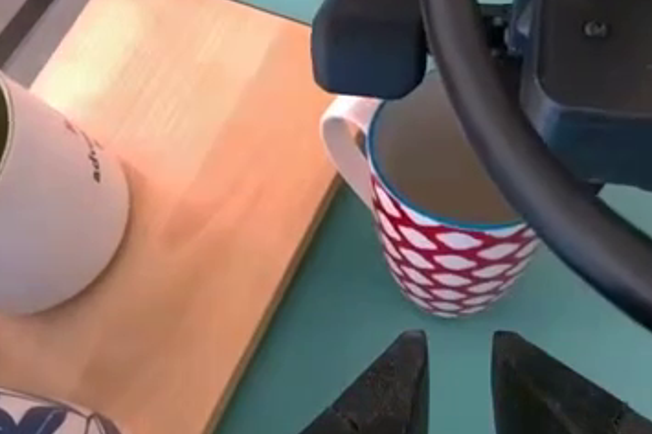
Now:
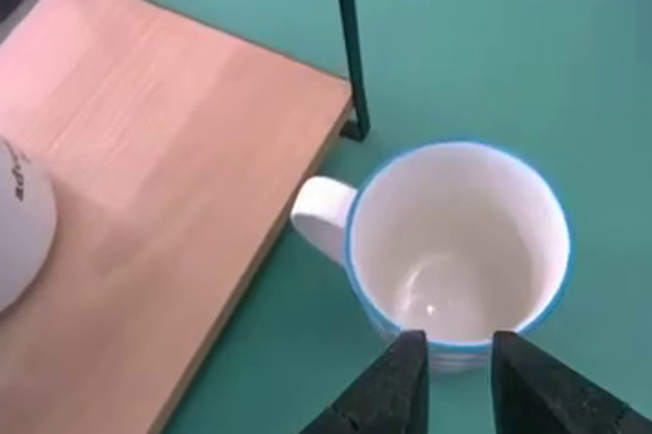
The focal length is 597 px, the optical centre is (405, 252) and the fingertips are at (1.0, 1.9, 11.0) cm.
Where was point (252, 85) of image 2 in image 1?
[298, 61]
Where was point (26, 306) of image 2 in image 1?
[110, 278]
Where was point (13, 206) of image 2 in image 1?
[93, 189]
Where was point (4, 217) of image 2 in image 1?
[86, 200]
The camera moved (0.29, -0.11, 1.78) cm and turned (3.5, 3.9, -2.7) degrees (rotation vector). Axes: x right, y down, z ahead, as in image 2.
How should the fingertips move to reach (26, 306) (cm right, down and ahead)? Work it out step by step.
Same point in image 1: (110, 278)
Lens distortion: small
Corrected for the turn = (110, 278) rotated by (-3.5, -3.9, 2.7) degrees = (54, 301)
Disparity in x = 54 - 26 = 28 px
Pixels from centre = 54 - 405 = -351 px
Depth = (focal length * move right - pixels from centre * move ahead) / disparity = (597 * 0.29 - (-351) * 1.78) / 28 = (173.13 - (-624.78)) / 28 = 797.91 / 28 = 28.5 cm
Right of the camera: about -18.3 cm
Down from the camera: about 2.6 cm
Offset = (right, down, depth) - fingertips = (-18.3, 2.6, 28.5) - (1.0, 1.9, 11.0) = (-19.3, 0.7, 17.5) cm
Between the fingers? no
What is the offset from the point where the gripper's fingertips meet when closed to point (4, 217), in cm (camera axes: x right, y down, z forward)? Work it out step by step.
Same point in image 1: (86, 200)
Lens distortion: small, but the point shifts too little to triangulate reliably
Estimated depth: about 24.8 cm
Right of the camera: about -16.9 cm
Down from the camera: about -1.5 cm
Offset = (right, down, depth) - fingertips = (-16.9, -1.5, 24.8) - (1.0, 1.9, 11.0) = (-17.9, -3.4, 13.8) cm
Between the fingers? no
